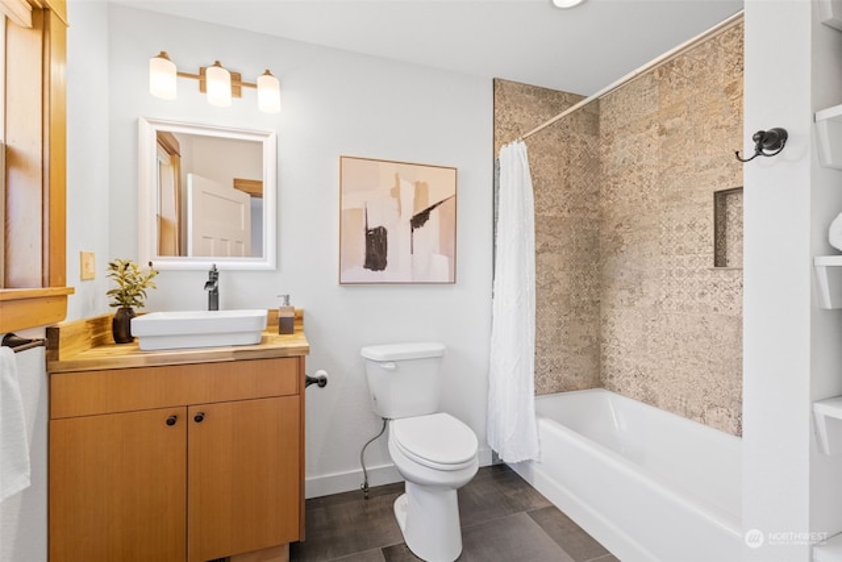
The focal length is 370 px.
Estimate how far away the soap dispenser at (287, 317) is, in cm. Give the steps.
Edges: (286, 294), (286, 334)
Real span ≈ 19.2 cm
Span in the image = 334 - 294 = 40 px
Distance from the camera = focal length * real span / span in the image = 370 * 19.2 / 40 = 177.6 cm
